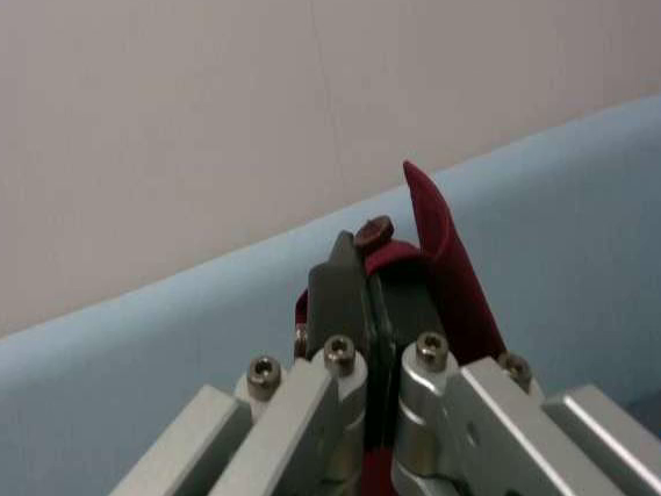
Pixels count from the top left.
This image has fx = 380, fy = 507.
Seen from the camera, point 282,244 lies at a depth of 590 millimeters.
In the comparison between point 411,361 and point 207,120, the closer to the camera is point 411,361.
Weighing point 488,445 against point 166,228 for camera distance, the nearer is point 488,445.
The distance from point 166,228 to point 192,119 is 146 millimeters.
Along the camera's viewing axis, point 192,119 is 623 millimeters out.
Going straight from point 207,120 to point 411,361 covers 605 millimeters.
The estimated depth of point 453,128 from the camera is 709 millimeters.
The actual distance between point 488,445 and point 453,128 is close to 691 millimeters.
